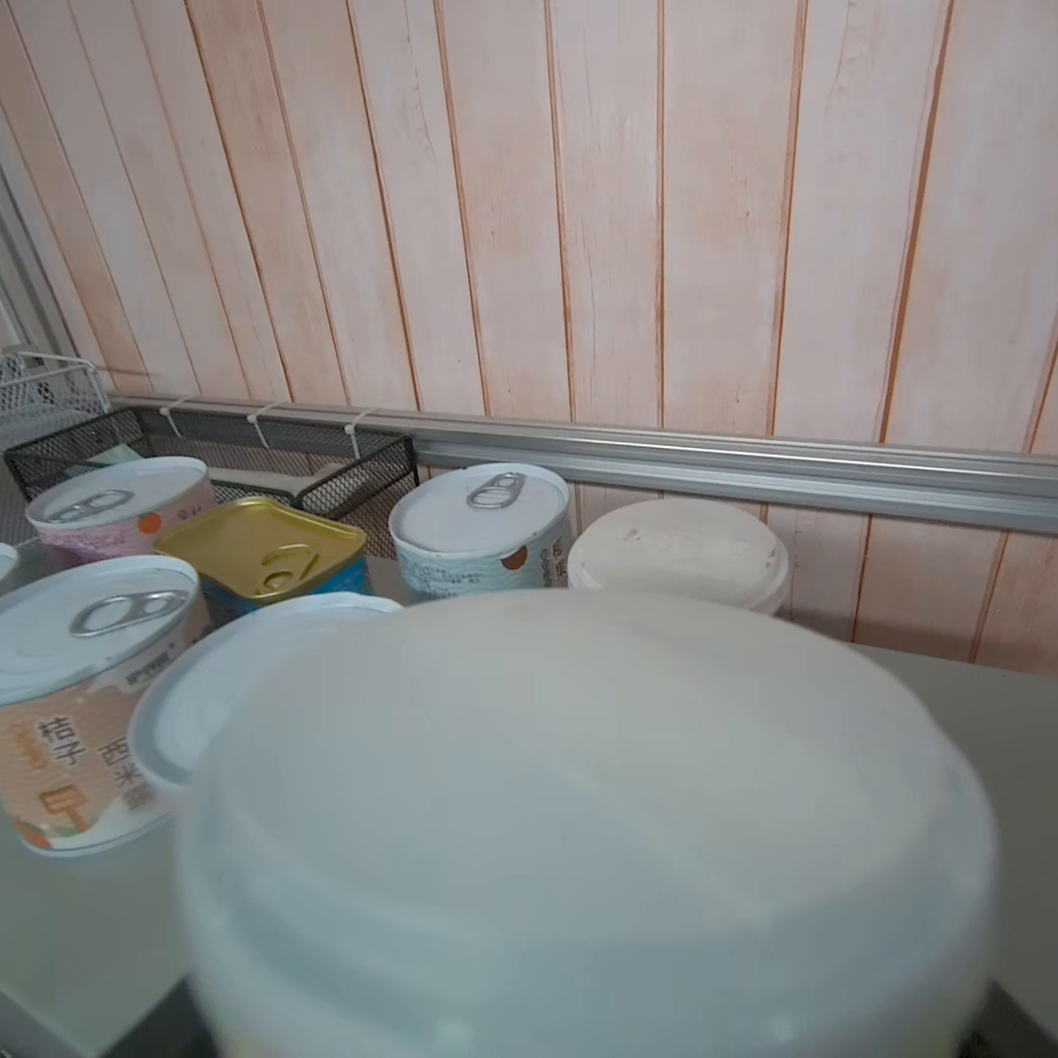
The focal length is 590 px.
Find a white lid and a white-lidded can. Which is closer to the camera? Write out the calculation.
White lid: at (73, 622), depth ≈ 19.5 cm
White-lidded can: at (479, 531), depth ≈ 23.2 cm
Comparison: 19.5 < 23.2
Closer to the camera: white lid
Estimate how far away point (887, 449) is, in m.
0.347
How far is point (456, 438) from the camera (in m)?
0.439
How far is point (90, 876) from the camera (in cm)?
18.5
